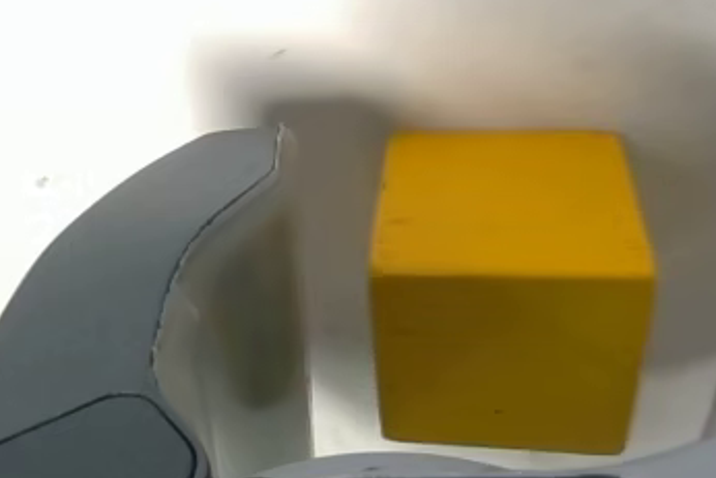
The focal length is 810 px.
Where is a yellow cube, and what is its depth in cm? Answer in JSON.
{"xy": [514, 284], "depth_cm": 11.3}
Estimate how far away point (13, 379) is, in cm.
7.9
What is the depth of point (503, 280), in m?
0.113
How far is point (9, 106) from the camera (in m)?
0.165
